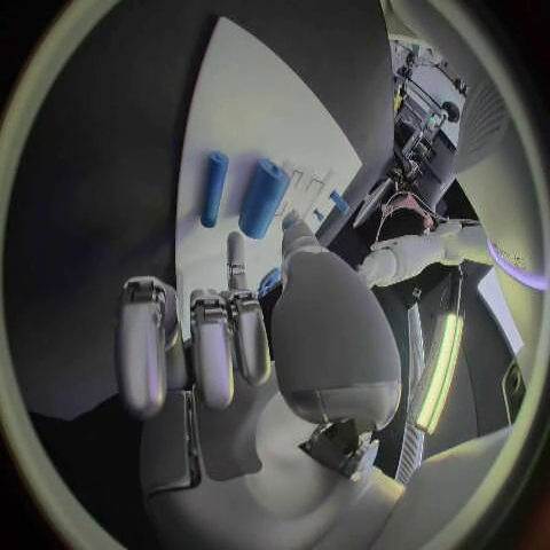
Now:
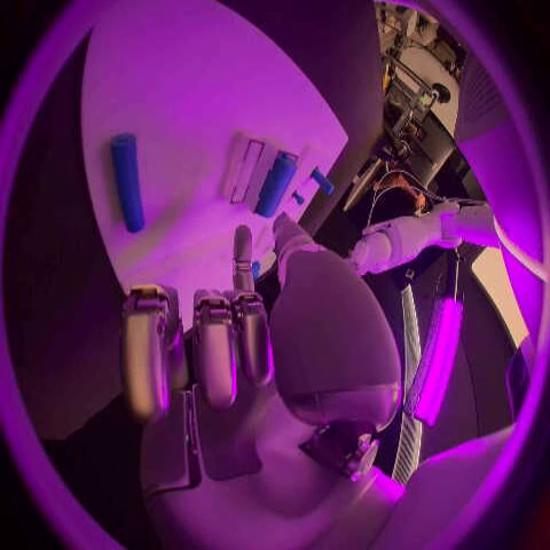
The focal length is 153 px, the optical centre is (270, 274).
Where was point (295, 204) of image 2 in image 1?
[315, 220]
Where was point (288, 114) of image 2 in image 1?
[319, 148]
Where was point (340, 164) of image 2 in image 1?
[354, 185]
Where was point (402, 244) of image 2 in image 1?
[407, 261]
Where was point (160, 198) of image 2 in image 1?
[224, 204]
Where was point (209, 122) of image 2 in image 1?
[267, 152]
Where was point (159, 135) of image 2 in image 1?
[234, 156]
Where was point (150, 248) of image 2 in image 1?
[206, 242]
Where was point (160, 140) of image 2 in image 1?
[234, 160]
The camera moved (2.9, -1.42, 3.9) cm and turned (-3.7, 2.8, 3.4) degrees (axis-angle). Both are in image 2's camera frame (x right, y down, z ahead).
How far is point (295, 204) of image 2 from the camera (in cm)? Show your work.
In image 1: (315, 220)
Lens distortion: too large to triangulate
Depth by eye ≈ 28.8 cm
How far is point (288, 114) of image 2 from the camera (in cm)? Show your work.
In image 1: (319, 148)
Lens distortion: too large to triangulate
Depth by eye ≈ 12.3 cm
